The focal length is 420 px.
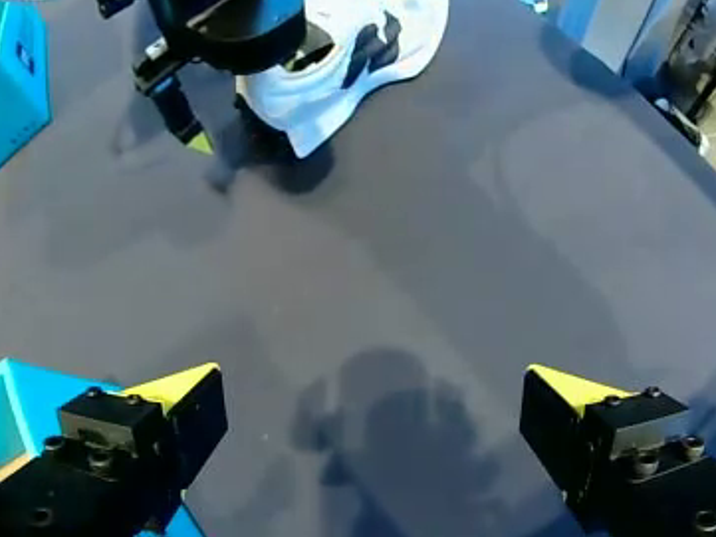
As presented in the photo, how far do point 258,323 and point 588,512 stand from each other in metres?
0.31

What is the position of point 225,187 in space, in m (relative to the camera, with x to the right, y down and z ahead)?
(-0.132, -0.077, 0.394)

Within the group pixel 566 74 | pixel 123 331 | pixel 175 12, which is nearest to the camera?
pixel 175 12

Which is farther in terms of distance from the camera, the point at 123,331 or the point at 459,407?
the point at 123,331

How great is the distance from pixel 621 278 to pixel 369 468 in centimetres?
27.1

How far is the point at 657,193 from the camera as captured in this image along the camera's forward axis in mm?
348

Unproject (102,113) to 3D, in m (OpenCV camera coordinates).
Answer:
(-0.342, -0.191, 0.452)

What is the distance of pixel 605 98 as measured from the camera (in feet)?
1.28

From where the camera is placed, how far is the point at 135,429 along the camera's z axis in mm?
67

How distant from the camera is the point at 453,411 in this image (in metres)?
0.31

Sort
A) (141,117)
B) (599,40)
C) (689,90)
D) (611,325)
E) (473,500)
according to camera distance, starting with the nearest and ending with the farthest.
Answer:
(473,500), (611,325), (141,117), (599,40), (689,90)

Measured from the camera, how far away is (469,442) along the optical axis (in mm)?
299

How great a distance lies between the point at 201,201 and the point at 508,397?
1.086 ft

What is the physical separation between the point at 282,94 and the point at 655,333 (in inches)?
15.51

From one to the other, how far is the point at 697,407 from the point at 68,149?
76.2cm

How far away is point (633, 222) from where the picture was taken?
342mm

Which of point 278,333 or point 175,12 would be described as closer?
point 175,12

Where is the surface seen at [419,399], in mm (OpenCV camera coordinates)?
(47, 103, 315)

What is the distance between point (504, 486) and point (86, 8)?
37.85 inches

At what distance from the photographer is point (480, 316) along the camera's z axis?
33.2cm

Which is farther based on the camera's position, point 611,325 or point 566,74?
point 566,74

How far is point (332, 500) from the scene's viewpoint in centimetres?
29.3

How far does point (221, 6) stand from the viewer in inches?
8.13
